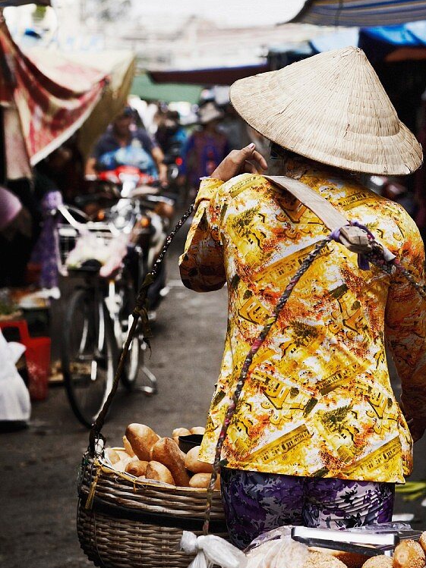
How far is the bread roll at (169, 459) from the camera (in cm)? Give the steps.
Opposite edges: (154, 444), (188, 482)
Actual span ~ 15.1 cm
Apparent span = sqrt((188 - 154)**2 + (482 - 444)**2) = 51 px
Focal length ~ 960 px
Depth = focal length * actual span / apparent span = 960 * 15.1 / 51 = 284.2 cm
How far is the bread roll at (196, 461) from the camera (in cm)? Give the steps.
Opposite edges: (185, 464), (212, 464)
Actual span ~ 8.0 cm
Apparent span = 212 - 185 = 27 px
Depth = focal length * actual span / apparent span = 960 * 8.0 / 27 = 284.4 cm
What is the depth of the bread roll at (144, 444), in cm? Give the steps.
Opposite edges: (142, 424), (142, 460)
Actual span ~ 11.4 cm
Apparent span = 460 - 424 = 36 px
Depth = focal length * actual span / apparent span = 960 * 11.4 / 36 = 304.0 cm
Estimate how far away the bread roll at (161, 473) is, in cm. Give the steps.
Opposite edges: (144, 474), (174, 483)
Actual span ~ 8.9 cm
Apparent span = sqrt((174 - 144)**2 + (483 - 474)**2) = 31 px
Depth = focal length * actual span / apparent span = 960 * 8.9 / 31 = 275.6 cm
